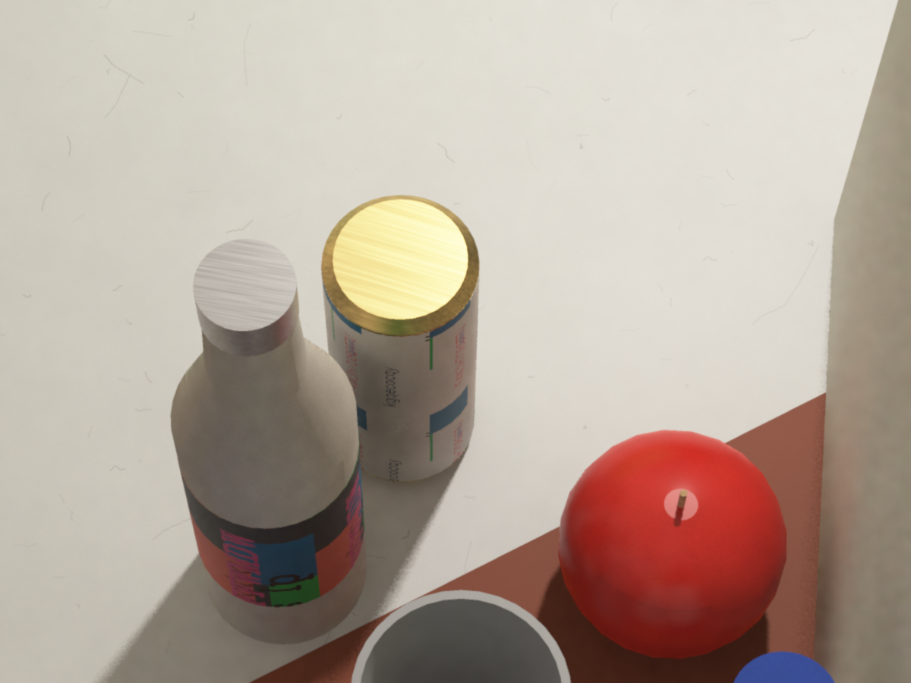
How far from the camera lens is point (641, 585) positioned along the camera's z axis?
0.890m

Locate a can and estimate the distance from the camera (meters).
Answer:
[405, 331], 0.858 meters

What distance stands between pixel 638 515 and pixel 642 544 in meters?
0.010

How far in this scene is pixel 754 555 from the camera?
895 mm

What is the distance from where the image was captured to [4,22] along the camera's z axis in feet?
3.488

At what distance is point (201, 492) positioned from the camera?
837 mm

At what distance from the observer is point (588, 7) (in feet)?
3.505

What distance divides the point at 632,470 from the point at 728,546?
0.141 ft

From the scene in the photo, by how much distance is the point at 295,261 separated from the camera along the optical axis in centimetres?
101.6

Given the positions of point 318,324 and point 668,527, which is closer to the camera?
point 668,527

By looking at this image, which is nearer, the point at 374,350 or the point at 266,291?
the point at 266,291

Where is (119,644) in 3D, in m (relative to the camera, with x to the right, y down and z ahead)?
(-0.122, 0.111, 0.948)

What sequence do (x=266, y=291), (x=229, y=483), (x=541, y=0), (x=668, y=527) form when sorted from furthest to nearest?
(x=541, y=0) → (x=668, y=527) → (x=229, y=483) → (x=266, y=291)

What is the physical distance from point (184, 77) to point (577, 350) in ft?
0.651

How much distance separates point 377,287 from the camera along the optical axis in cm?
86.2

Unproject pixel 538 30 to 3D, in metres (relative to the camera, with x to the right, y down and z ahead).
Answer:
(0.034, -0.127, 1.063)

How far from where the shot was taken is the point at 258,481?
0.817 m

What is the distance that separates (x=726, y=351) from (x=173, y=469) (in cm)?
21.6
